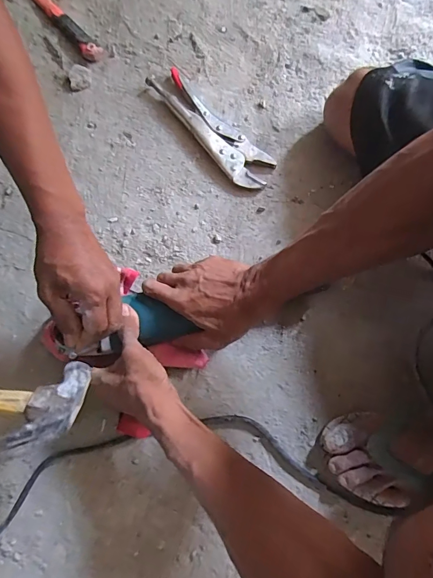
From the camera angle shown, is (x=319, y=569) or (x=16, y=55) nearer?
(x=319, y=569)

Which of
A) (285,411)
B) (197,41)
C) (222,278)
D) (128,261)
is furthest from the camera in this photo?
(197,41)

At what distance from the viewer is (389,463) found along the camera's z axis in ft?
1.394

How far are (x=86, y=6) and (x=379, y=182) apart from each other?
59.4 centimetres

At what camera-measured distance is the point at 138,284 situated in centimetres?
52.2

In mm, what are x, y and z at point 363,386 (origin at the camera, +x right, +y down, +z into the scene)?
(176, 116, 474)

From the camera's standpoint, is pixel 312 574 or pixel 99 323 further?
pixel 99 323

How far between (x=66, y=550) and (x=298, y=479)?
0.894 feet

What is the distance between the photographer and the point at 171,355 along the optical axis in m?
0.475

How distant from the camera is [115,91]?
1.917 ft

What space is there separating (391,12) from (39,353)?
730mm

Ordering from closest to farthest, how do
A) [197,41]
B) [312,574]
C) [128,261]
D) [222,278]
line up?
[312,574]
[222,278]
[128,261]
[197,41]

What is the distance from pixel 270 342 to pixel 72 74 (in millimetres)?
484

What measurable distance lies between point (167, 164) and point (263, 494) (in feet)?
1.397

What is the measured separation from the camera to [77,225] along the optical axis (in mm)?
377

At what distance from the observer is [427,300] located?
502 mm

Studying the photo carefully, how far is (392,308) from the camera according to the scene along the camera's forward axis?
499mm

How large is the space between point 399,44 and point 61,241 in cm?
58.9

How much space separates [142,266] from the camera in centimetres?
52.5

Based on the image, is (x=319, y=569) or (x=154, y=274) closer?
(x=319, y=569)

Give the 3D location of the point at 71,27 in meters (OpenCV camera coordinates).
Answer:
(-0.221, -0.399, 0.589)

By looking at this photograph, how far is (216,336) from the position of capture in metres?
0.438

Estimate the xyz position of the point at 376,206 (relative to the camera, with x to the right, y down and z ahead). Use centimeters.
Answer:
(12.2, -6.3, 29.7)
